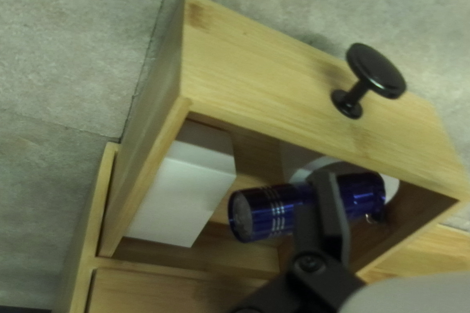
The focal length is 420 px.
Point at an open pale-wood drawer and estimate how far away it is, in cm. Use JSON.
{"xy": [257, 69], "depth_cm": 17.3}
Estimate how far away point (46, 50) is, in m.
0.207
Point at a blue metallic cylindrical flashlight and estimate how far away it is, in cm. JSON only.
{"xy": [262, 212], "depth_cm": 19.7}
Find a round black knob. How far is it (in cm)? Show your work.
Location: (374, 72)
Endpoints: (337, 109), (387, 59)
Apparent size = √((387 − 337)² + (109 − 59)²) = 71 px
Real size ≈ 3.1 cm
Distance = focal length × real size ÷ apparent size = 420 × 3.1 ÷ 71 = 18.3 cm
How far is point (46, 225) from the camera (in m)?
0.329
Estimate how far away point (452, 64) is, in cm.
23.9
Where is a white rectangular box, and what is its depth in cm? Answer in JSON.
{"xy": [182, 187], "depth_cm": 20.8}
